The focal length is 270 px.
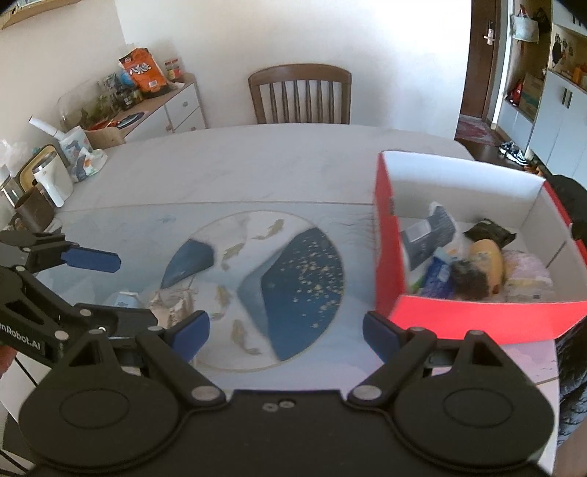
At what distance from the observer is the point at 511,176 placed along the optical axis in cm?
28.4

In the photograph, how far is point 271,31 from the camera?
0.903m

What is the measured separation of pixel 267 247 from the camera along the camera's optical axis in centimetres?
37.9

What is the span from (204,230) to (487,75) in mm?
3293

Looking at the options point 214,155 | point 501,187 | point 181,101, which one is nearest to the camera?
point 501,187

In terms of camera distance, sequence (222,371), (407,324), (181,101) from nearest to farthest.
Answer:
(407,324) < (222,371) < (181,101)

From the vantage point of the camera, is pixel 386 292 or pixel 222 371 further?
pixel 222 371

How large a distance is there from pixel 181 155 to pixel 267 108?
760mm

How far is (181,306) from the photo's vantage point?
0.283 m

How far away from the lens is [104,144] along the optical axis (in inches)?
28.75

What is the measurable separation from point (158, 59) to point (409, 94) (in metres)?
1.242

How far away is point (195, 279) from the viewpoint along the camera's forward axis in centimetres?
35.4

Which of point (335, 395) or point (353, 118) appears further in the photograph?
point (353, 118)

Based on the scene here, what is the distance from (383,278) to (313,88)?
44.29 inches

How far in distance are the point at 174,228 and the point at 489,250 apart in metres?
0.466

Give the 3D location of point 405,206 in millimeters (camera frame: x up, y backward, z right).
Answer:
(65, -370, 173)

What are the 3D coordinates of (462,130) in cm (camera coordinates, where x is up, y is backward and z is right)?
(120.3, -212.5, 174.9)

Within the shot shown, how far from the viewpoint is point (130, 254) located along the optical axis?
0.401m

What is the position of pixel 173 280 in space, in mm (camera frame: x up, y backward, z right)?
(-41, -359, -159)

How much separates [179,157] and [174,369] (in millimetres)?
624

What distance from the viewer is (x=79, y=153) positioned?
610 millimetres

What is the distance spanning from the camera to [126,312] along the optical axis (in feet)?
0.469
